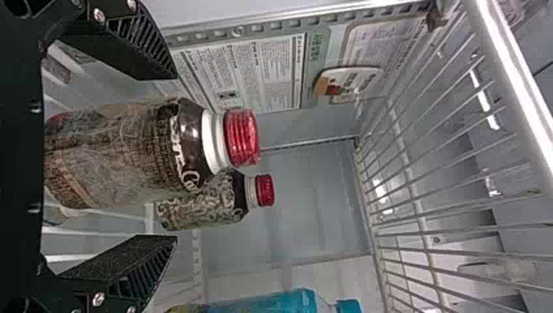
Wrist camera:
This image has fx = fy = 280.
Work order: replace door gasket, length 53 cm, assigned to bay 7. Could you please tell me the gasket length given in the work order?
53 cm
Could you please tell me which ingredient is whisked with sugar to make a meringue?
Egg whites
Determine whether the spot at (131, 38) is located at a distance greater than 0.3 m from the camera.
No
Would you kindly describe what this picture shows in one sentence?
A black gripper is around a dark bottle with a red cap inside a white appliance with wire racks, with another similar bottle and a blue one nearby.
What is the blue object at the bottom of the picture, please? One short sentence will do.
It is a plastic bottle with a blue cap.
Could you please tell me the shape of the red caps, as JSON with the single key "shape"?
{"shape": "cylindrical"}
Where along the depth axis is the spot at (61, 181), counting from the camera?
About 0.164 m
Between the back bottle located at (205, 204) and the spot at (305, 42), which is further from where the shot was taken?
The back bottle located at (205, 204)
